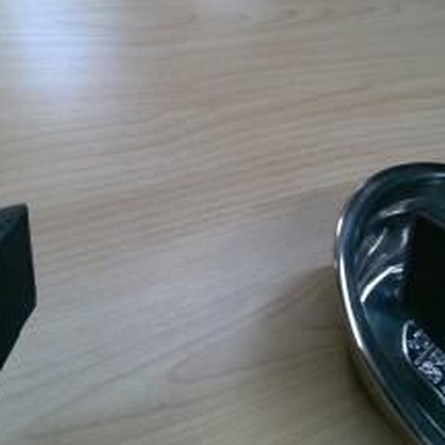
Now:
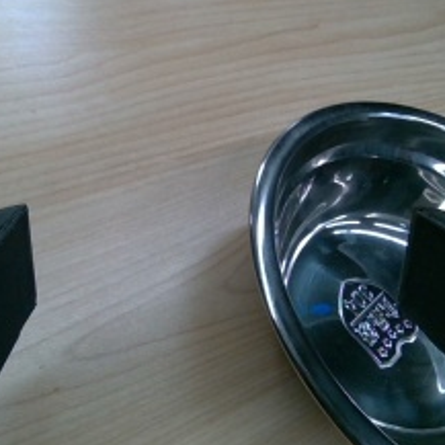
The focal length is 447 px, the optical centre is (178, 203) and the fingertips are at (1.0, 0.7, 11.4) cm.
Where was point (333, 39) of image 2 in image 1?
[384, 99]
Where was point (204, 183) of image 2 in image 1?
[277, 230]
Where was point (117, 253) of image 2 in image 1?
[207, 290]
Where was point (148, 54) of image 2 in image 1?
[222, 113]
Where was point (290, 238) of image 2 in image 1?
[359, 281]
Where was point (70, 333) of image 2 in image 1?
[171, 358]
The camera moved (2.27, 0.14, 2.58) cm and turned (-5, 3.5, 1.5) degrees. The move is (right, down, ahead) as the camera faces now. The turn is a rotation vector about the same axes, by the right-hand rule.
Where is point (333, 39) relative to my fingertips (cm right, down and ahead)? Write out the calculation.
In image 1: (384, 99)
Lens distortion: small
Without the rotation = (384, 99) rotated by (5, -3.5, -1.5) degrees = (353, 55)
Disparity in x = 353 - 333 = 20 px
Pixels from centre = 353 - 178 = 175 px
Depth = (focal length · move right - pixels from centre · move ahead) / disparity = (447 · 2.27 - 175 · 2.58) / 20 = (1014.69 - 451.5) / 20 = 563.19 / 20 = 28.2 cm
Right of the camera = (x - centre x) · depth / focal length = (333 - 178) · 28.2 / 447 = 9.8 cm
Down from the camera = (y - centre y) · depth / focal length = (39 - 203) · 28.2 / 447 = -10.3 cm
Offset = (right, down, depth) - fingertips = (9.8, -10.3, 28.2) - (1.0, 0.7, 11.4) = (8.8, -11.0, 16.8) cm
Would the fingertips close on that exact spot? no
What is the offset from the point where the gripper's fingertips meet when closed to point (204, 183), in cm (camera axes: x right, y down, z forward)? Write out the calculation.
In image 1: (277, 230)
Lens distortion: small
Without the rotation = (277, 230) rotated by (5, -3.5, -1.5) degrees = (249, 189)
Disparity in x = 249 - 204 = 45 px
Pixels from centre = 249 - 178 = 71 px
Depth = (focal length · move right - pixels from centre · move ahead) / disparity = (447 · 2.27 - 71 · 2.58) / 45 = (1014.69 - 183.18) / 45 = 831.51 / 45 = 18.5 cm
Right of the camera = (x - centre x) · depth / focal length = (204 - 178) · 18.5 / 447 = 1.1 cm
Down from the camera = (y - centre y) · depth / focal length = (183 - 203) · 18.5 / 447 = -0.8 cm
Offset = (right, down, depth) - fingertips = (1.1, -0.8, 18.5) - (1.0, 0.7, 11.4) = (0.1, -1.5, 7.1) cm
Would the fingertips close on that exact spot? no
